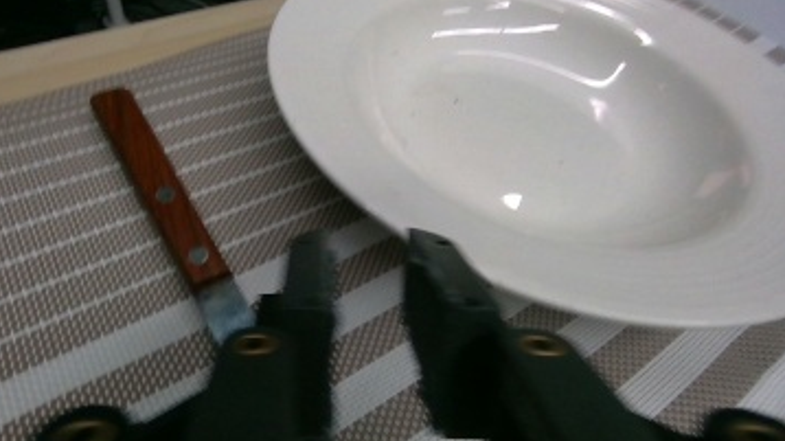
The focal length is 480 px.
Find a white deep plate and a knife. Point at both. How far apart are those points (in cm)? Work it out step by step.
White deep plate: pixel (538, 115), depth ≈ 20.5 cm
Knife: pixel (163, 198), depth ≈ 15.4 cm
Gap across the image ≈ 15.0 cm
Depth gap = 20.5 − 15.4 = 5.1 cm
Straight-line distance = √(gap across the image² + depth gap²) = √(15.0² + 5.1²) = 15.8 cm
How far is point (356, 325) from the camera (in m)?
0.145
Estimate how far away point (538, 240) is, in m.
0.136
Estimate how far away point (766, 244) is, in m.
0.141
